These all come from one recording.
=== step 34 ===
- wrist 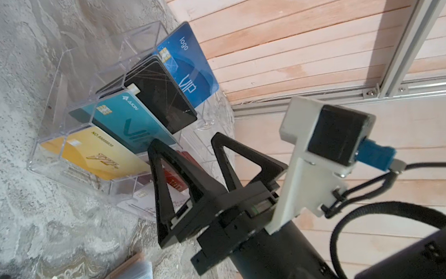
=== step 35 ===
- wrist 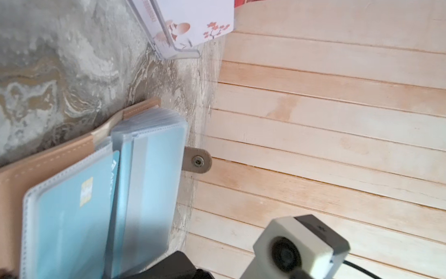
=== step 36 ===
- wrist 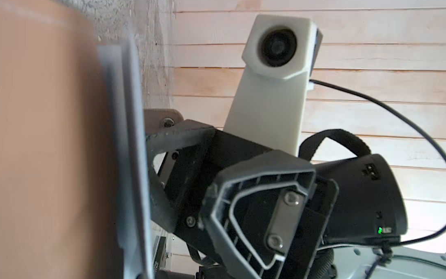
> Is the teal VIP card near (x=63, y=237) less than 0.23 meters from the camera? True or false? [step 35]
True
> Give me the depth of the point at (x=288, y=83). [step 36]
0.177 meters
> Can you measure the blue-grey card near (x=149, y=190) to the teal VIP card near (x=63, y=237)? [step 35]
0.066 meters
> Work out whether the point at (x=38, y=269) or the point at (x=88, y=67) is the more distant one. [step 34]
The point at (x=88, y=67)
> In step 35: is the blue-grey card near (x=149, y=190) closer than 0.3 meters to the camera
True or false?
True
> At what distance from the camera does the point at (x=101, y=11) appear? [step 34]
0.269 meters
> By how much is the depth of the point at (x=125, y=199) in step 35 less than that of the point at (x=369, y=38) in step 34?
0.521 meters
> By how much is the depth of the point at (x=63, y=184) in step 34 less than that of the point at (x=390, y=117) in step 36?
0.544 meters
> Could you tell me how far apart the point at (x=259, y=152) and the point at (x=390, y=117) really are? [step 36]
0.678 meters
